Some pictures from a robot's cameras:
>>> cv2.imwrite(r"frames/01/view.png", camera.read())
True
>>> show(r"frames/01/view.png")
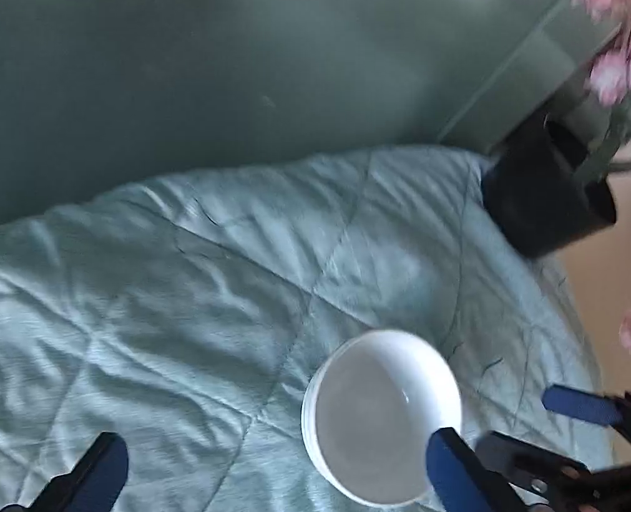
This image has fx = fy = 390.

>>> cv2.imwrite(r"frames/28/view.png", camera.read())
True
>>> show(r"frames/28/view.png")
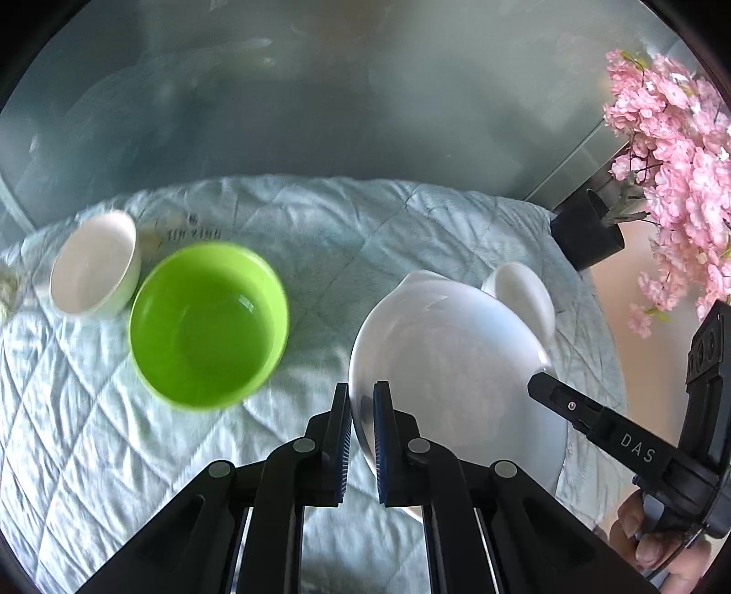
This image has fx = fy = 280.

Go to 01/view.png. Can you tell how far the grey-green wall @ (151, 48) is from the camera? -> 0.233 metres
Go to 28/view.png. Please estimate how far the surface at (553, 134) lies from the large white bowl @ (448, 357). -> 0.480 metres
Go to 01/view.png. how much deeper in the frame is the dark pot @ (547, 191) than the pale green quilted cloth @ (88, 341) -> 0.128 metres
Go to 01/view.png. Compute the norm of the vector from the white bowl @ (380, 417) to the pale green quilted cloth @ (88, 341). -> 0.184 metres
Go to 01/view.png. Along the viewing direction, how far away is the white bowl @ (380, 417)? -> 0.220 metres
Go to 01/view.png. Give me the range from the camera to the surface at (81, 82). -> 0.225 metres
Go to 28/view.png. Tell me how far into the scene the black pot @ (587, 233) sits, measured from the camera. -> 0.353 metres
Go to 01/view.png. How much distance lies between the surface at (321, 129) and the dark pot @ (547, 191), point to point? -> 0.238 metres
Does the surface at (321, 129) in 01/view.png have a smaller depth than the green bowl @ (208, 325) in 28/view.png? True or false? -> false
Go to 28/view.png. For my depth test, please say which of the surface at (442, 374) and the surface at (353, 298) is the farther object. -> the surface at (353, 298)
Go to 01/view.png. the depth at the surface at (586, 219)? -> 0.307 metres
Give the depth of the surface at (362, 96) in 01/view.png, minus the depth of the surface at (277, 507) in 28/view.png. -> 0.327 metres
